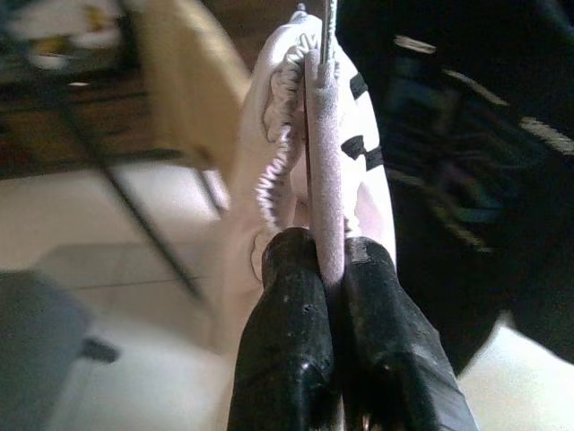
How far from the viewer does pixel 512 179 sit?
363 mm

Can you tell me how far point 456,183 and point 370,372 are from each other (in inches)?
16.73

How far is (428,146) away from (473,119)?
7.7cm

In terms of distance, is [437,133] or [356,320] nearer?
[356,320]

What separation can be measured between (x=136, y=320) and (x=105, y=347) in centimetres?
9.8

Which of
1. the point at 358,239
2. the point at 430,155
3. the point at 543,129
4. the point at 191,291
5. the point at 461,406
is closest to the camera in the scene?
the point at 461,406

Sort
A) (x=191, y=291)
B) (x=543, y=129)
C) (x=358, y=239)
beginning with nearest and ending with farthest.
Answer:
(x=358, y=239) → (x=543, y=129) → (x=191, y=291)

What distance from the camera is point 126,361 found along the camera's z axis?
2.840 feet

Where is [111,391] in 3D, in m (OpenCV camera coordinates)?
(-0.409, 0.397, 0.832)

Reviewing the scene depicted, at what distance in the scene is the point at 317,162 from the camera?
2.88 inches

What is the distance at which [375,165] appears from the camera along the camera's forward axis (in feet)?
0.45

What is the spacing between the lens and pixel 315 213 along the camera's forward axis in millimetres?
75

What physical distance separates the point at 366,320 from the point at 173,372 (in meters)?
0.89

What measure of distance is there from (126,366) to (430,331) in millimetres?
956

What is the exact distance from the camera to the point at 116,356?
2.869 feet

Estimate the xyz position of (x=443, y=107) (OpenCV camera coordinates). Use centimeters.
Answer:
(16.9, -12.1, 40.8)

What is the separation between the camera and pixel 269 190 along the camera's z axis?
11.0cm

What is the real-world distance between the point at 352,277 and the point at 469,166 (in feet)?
1.28

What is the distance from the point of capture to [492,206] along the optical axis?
15.68 inches

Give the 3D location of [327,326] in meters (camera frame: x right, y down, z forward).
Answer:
(0.006, 0.019, 0.063)

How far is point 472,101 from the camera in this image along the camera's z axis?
0.37 m

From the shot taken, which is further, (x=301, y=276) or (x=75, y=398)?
(x=75, y=398)

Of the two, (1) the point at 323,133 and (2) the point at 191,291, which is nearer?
(1) the point at 323,133
